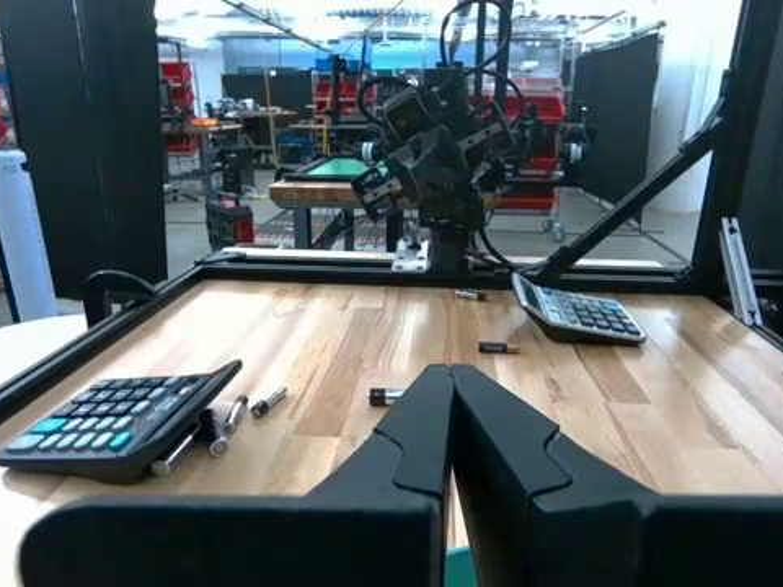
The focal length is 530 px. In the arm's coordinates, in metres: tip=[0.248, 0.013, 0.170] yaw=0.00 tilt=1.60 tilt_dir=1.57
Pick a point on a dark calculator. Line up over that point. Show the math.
Dark calculator: pixel (100, 439)
Going straight down, the gripper lands: below the picture
Offset right in the picture ≈ -0.224 m
Offset up in the picture ≈ 0.218 m
Picture right, in the arm's axes = (cos(yaw), sin(yaw)) = (cos(0.00), sin(0.00)) = (1.000, 0.000)
Picture up, in the arm's axes = (-sin(yaw), cos(yaw)) = (0.000, 1.000)
Move = offset right × picture right + offset up × picture up = -0.224 × (1.000, 0.000) + 0.218 × (0.000, 1.000) = (-0.224, 0.218) m
New position = tip + move = (0.248, 0.013) + (-0.224, 0.218) = (0.024, 0.231) m
Length of the move = √((-0.224)² + 0.218²) = 0.313 m
Lined up already (within 0.02 m)? 0.313 ≥ 0.02, so no
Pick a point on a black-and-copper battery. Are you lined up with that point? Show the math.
Black-and-copper battery: pixel (379, 392)
Going straight down, the gripper lands: below the picture
Offset right in the picture ≈ -0.035 m
Offset up in the picture ≈ 0.319 m
Picture right, in the arm's axes = (cos(yaw), sin(yaw)) = (cos(0.00), sin(0.00)) = (1.000, 0.000)
Picture up, in the arm's axes = (-sin(yaw), cos(yaw)) = (0.000, 1.000)
Move = offset right × picture right + offset up × picture up = -0.035 × (1.000, 0.000) + 0.319 × (0.000, 1.000) = (-0.035, 0.319) m
New position = tip + move = (0.248, 0.013) + (-0.035, 0.319) = (0.213, 0.332) m
Length of the move = √((-0.035)² + 0.319²) = 0.321 m
Lined up (within 0.02 m)? 0.321 ≥ 0.02, so no
